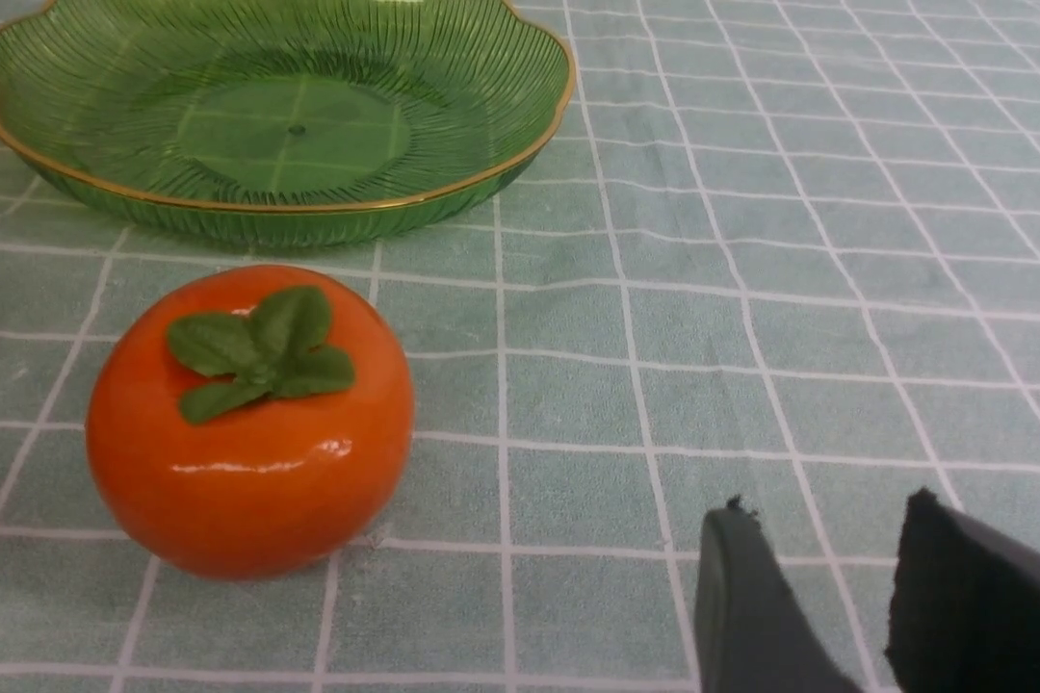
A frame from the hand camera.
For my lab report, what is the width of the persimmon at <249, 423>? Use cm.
About 8.2 centimetres
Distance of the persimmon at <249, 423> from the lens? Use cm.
About 20.4 centimetres
